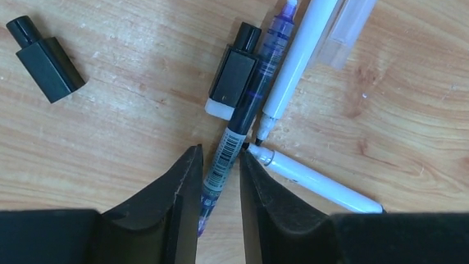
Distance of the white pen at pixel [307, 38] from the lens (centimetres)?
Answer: 13.1cm
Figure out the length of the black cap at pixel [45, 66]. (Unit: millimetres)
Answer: 33mm
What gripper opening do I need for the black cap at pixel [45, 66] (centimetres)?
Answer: 1.6cm
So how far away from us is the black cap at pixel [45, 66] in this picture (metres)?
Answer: 0.123m
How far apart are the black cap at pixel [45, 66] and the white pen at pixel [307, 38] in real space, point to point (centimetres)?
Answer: 10.4cm
